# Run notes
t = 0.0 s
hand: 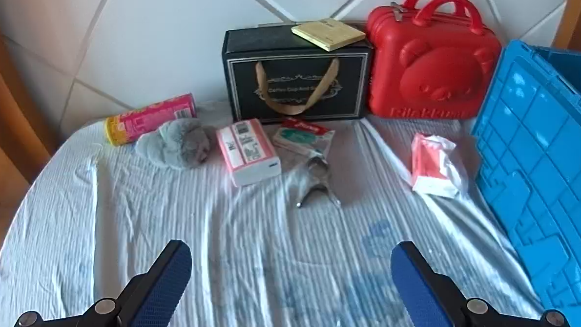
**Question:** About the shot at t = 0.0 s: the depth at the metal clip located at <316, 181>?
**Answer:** about 521 millimeters

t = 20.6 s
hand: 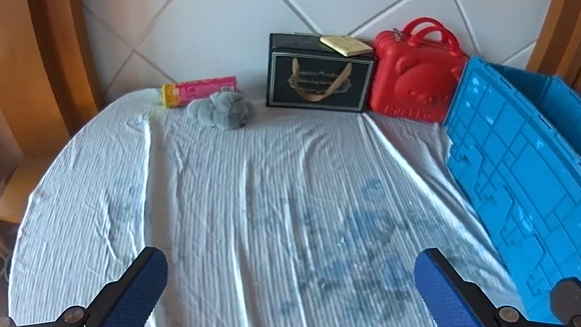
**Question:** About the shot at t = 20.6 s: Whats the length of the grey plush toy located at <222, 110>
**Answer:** about 135 millimeters

